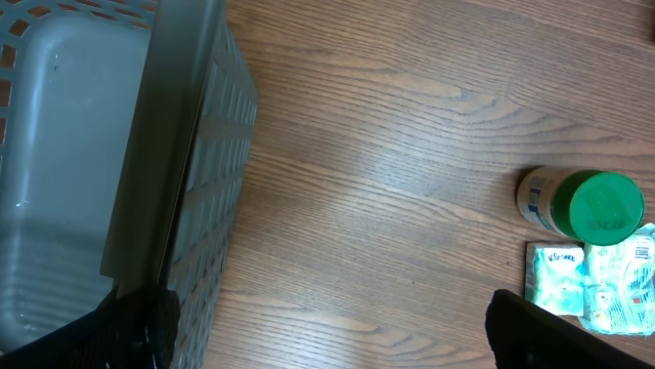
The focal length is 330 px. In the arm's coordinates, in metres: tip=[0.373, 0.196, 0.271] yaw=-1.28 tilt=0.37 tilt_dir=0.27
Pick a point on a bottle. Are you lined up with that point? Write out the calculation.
Bottle: at (585, 203)
Where the gripper would land: (326, 193)
Offset right in the image ~ 0.225 m
Offset up in the image ~ 0.004 m
Image right, in the arm's axes = (cos(yaw), sin(yaw)) = (cos(-1.28), sin(-1.28)) = (0.287, -0.958)
Image up, in the arm's axes = (-sin(yaw), cos(yaw)) = (0.958, 0.287)
Move = offset right * image right + offset up * image up = 0.225 * (0.287, -0.958) + 0.004 * (0.958, 0.287) = (0.068, -0.214) m
New position = tip + move = (0.373, 0.196) + (0.068, -0.214) = (0.441, -0.018) m
Length of the move = sqrt(0.068**2 + (-0.214)**2) = 0.225 m
Lined up (within 0.02 m)? 0.225 >= 0.02, so no
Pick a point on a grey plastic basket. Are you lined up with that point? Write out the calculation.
Grey plastic basket: at (128, 98)
Where the gripper would land: (326, 193)
Offset right in the image ~ -0.212 m
Offset up in the image ~ 0.101 m
Image right, in the arm's axes = (cos(yaw), sin(yaw)) = (cos(-1.28), sin(-1.28)) = (0.287, -0.958)
Image up, in the arm's axes = (-sin(yaw), cos(yaw)) = (0.958, 0.287)
Move = offset right * image right + offset up * image up = -0.212 * (0.287, -0.958) + 0.101 * (0.958, 0.287) = (0.036, 0.232) m
New position = tip + move = (0.373, 0.196) + (0.036, 0.232) = (0.409, 0.428) m
Length of the move = sqrt(0.036**2 + 0.232**2) = 0.235 m
Lined up (within 0.02 m)? 0.235 >= 0.02, so no
